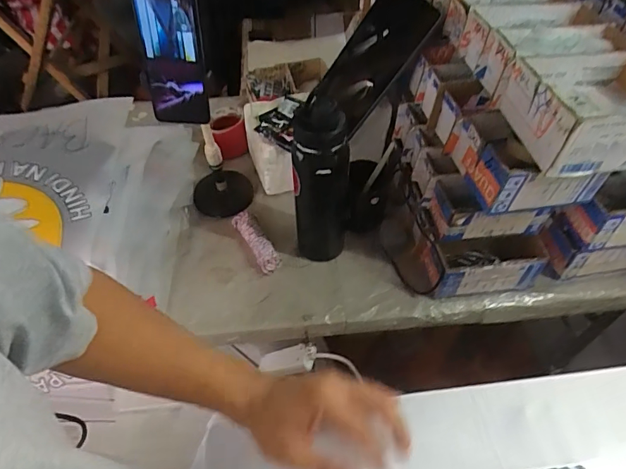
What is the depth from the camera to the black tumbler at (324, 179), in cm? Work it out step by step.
Edges: (320, 98), (320, 261)
Physical span parallel to the image plane ~ 24.0 cm
Span in the image = 261 - 98 = 163 px
Focal length ~ 440 px
Depth = focal length * physical span / span in the image = 440 * 24.0 / 163 = 64.8 cm
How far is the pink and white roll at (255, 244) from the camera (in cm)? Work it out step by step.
Edges: (239, 213), (275, 270)
Physical span parallel to the image plane ~ 11.2 cm
Span in the image = sqrt((275 - 239)**2 + (270 - 213)**2) = 67 px
Depth = focal length * physical span / span in the image = 440 * 11.2 / 67 = 73.6 cm
